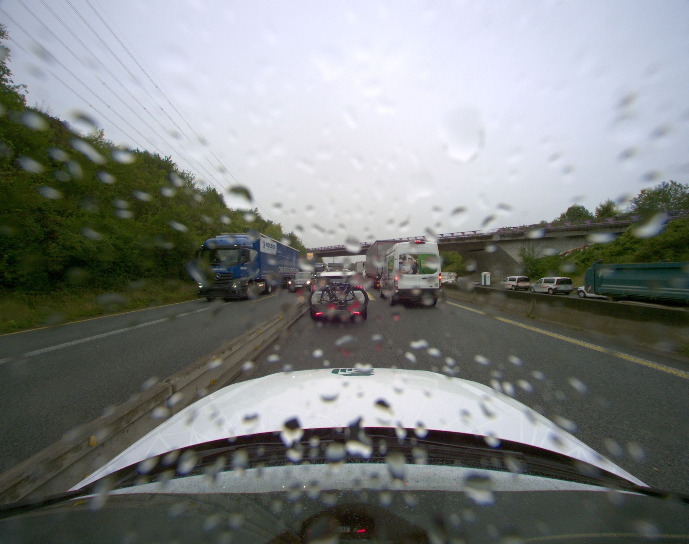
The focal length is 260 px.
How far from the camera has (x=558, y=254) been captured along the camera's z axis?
3868 centimetres

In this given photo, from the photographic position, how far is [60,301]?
425 inches

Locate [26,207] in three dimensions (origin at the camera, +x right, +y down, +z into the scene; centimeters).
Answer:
(-1281, -248, 1024)

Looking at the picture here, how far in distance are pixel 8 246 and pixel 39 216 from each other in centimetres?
304

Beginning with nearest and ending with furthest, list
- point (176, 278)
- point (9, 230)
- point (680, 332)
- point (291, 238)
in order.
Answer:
1. point (680, 332)
2. point (9, 230)
3. point (176, 278)
4. point (291, 238)

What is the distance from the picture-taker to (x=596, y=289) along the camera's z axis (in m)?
9.84

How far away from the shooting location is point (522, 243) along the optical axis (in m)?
44.4

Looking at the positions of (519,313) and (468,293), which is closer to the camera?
(519,313)

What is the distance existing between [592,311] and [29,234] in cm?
2021

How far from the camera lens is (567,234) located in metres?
38.5

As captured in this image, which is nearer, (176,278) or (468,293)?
(468,293)

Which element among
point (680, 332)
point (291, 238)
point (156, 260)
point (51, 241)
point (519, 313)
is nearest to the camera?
point (680, 332)

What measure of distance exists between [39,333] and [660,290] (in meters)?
17.6

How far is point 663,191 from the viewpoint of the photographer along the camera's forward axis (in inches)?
1621

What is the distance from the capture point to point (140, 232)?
55.0 ft

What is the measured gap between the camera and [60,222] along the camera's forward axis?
42.1ft

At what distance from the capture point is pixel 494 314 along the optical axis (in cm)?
904

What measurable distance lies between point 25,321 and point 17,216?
5069 mm

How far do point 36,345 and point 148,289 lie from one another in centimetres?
1133

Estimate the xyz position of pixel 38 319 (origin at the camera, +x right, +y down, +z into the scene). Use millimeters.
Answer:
(-9861, 1534, 8193)

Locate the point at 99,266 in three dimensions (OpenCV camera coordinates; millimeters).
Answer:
(-12712, -179, 13093)

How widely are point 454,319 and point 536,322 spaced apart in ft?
7.48

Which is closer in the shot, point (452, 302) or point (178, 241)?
point (452, 302)
